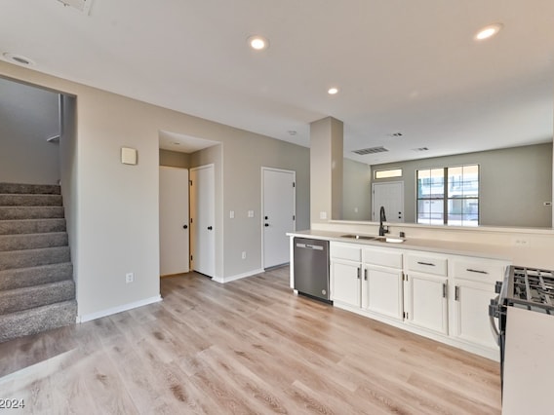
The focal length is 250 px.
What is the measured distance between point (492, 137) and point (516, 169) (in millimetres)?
1563

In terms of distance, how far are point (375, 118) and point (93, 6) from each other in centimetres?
353

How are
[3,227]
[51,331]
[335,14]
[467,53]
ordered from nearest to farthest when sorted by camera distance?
[335,14]
[467,53]
[51,331]
[3,227]

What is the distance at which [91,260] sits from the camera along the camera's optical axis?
2920 millimetres

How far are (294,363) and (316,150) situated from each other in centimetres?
297

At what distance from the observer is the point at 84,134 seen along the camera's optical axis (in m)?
2.88

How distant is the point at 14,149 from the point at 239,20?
493cm

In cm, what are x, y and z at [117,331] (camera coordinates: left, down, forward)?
(166, 130, 263)

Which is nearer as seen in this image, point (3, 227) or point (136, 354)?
point (136, 354)

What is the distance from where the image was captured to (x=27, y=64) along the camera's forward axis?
98.2 inches

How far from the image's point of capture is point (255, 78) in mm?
2680

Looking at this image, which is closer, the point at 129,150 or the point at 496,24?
the point at 496,24

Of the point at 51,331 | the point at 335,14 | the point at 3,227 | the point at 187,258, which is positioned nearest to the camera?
the point at 335,14

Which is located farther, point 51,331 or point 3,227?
point 3,227

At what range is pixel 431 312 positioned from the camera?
238 centimetres

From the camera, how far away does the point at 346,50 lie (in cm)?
218

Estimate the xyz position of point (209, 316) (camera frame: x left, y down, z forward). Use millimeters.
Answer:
(800, 1286, 2959)

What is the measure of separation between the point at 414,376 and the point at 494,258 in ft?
3.75

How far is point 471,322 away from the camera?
2149 millimetres

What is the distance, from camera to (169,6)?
5.66 ft

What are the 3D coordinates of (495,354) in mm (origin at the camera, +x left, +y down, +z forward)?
(-1809, 1212, 2028)

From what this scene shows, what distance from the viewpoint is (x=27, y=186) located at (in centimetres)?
412

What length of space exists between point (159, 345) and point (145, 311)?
915 mm
